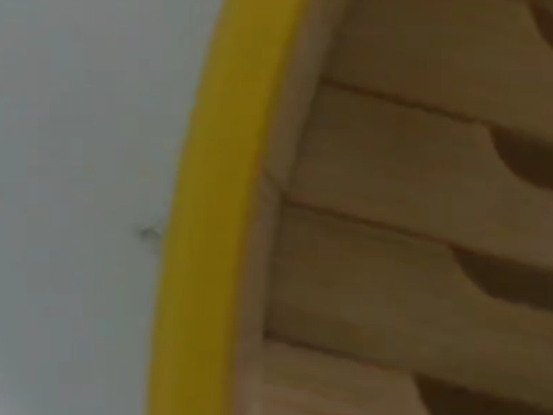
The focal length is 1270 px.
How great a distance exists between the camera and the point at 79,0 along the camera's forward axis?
0.555ft

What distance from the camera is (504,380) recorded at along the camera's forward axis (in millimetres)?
129

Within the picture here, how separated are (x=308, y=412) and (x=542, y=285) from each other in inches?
1.08

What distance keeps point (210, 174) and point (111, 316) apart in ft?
0.213

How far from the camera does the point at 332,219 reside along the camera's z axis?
13.2 cm

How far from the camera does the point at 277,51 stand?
0.103 metres

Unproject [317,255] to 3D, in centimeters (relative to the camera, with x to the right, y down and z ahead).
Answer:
(0.4, 0.5, 13.2)

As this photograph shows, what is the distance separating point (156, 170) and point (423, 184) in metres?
0.046

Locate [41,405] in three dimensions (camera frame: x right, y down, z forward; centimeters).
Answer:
(-3.0, 2.5, 16.4)

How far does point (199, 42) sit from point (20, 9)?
0.077 ft

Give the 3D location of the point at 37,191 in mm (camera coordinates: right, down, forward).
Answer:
(-30, -2, 167)

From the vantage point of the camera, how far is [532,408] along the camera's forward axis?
0.128 meters

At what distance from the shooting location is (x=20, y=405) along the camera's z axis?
0.539 ft

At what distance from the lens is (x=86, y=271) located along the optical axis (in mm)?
165

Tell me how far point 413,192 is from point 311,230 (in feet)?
0.037

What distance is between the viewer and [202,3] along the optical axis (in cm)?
16.7

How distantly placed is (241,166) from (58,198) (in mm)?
69

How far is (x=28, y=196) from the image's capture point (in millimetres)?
167
